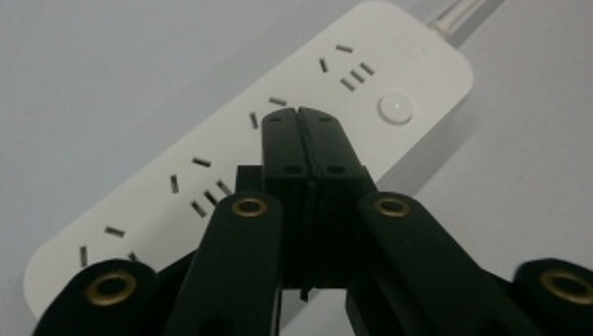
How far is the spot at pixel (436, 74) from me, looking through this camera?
19.1 centimetres
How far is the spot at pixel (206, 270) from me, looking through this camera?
6.1 centimetres
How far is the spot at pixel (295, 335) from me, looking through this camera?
17.2 centimetres
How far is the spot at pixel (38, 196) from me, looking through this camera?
18.1 centimetres
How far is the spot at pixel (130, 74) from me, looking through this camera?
21.2 centimetres
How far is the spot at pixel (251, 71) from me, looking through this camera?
22.0 centimetres
